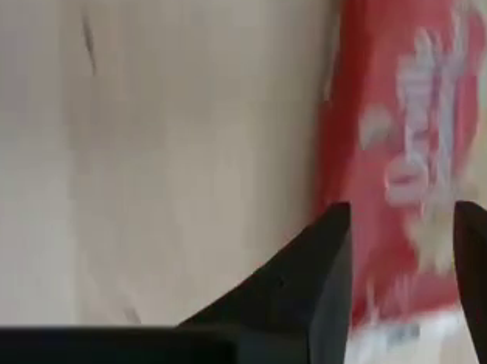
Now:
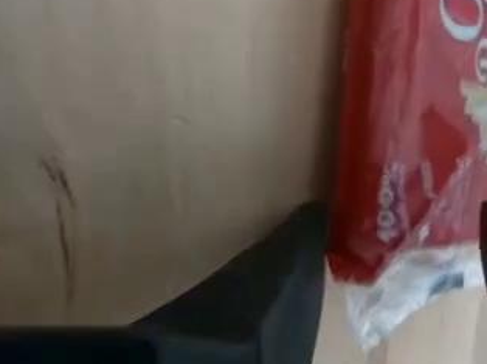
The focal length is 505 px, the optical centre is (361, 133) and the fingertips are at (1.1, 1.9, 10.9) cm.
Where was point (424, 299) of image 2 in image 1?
[384, 345]
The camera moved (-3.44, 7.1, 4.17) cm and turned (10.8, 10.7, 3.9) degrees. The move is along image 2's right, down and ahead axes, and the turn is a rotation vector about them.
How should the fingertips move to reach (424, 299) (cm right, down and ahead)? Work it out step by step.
In image 1: (384, 345)
Lens distortion: small
Without the rotation = (384, 345) rotated by (-10.8, -10.7, -3.9) degrees = (306, 471)
Disparity in y = 471 − 299 = 172 px
Pixels from centre = 471 − 133 = 338 px
Depth = (focal length × move down − pixels from centre × move ahead) ÷ disparity = (505 × 7.1 − 338 × 4.17) ÷ 172 = (3585.5 − 1409.46) ÷ 172 = 2176.04 ÷ 172 = 12.7 cm
Right of the camera = (x − centre x) × depth ÷ focal length = (424 − 361) × 12.7 ÷ 505 = 1.6 cm
Down from the camera = (y − centre y) × depth ÷ focal length = (299 − 133) × 12.7 ÷ 505 = 4.2 cm
Offset = (right, down, depth) − fingertips = (1.6, 4.2, 12.7) − (1.1, 1.9, 10.9) = (0.5, 2.3, 1.8) cm
Between the fingers? no
